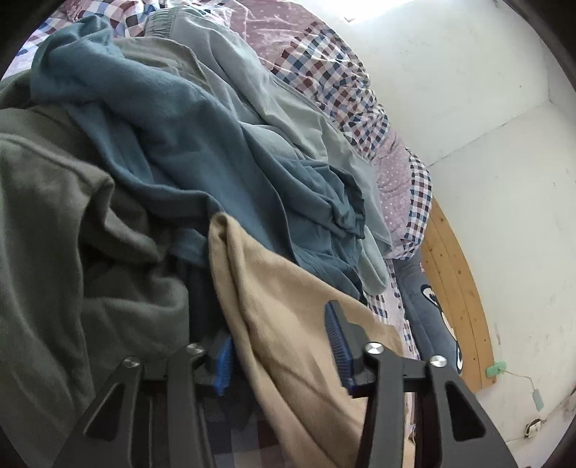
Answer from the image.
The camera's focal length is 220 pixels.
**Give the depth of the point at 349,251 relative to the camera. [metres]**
0.403 m

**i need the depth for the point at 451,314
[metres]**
0.902 m

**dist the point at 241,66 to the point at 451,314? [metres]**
1.329 m

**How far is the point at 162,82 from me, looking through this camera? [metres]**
0.082 m

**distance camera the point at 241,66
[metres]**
0.262 m

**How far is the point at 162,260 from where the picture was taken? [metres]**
0.096 m

